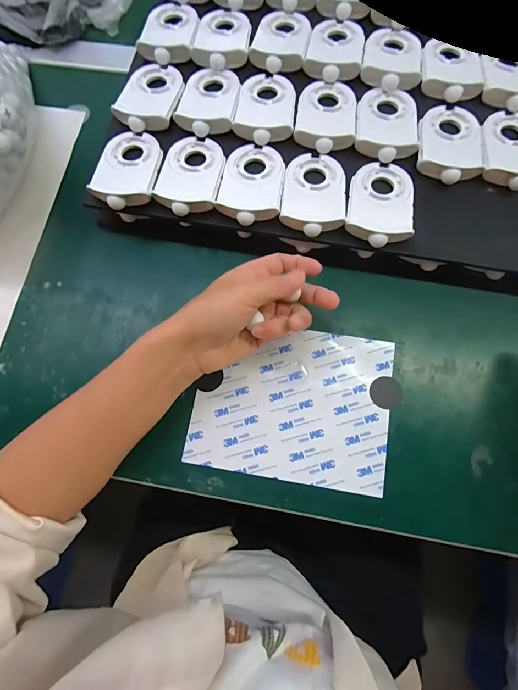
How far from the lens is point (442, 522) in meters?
0.29

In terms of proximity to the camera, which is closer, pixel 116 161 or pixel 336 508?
pixel 336 508

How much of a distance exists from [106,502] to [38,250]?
1.308 ft

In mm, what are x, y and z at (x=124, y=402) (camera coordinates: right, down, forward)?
(-100, 43, 263)

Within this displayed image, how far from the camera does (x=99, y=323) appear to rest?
0.35m

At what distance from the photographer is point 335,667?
226mm

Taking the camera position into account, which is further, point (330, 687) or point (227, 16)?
point (227, 16)

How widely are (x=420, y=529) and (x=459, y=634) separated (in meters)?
1.10

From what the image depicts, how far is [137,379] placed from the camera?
0.26 meters

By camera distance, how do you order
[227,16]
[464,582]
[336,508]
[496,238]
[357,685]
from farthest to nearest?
[464,582] > [227,16] > [496,238] > [336,508] > [357,685]

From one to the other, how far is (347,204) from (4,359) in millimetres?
357

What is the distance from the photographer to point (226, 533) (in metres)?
0.46

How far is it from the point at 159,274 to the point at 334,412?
223 mm

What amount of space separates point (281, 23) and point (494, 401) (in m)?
0.45

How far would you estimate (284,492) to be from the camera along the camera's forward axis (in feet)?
0.98

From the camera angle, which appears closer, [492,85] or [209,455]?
[209,455]

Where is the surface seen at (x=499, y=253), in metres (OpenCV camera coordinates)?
(0.225, -0.086, 0.331)

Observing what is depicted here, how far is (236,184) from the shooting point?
0.33 metres

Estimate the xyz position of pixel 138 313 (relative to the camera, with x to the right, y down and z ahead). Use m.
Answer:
(-0.119, -0.031, 0.349)

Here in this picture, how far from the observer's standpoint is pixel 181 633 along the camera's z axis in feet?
0.76

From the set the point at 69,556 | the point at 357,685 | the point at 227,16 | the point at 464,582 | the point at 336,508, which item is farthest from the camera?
the point at 464,582

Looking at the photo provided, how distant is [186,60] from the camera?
383 mm

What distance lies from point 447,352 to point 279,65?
0.34 m
